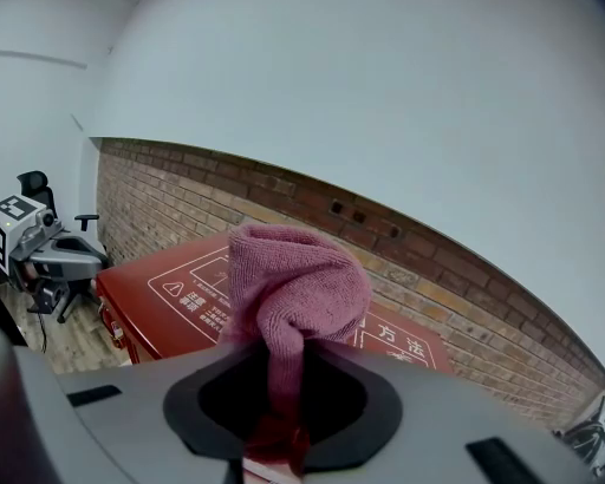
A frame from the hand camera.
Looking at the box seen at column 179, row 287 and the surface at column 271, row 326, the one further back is the box seen at column 179, row 287.
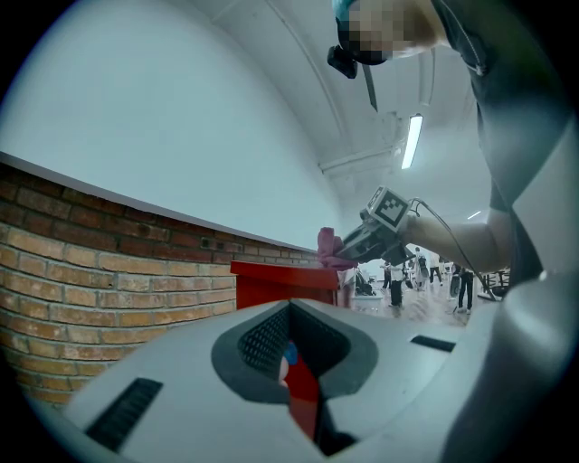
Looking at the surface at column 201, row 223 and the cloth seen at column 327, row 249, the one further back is the surface at column 201, row 223.
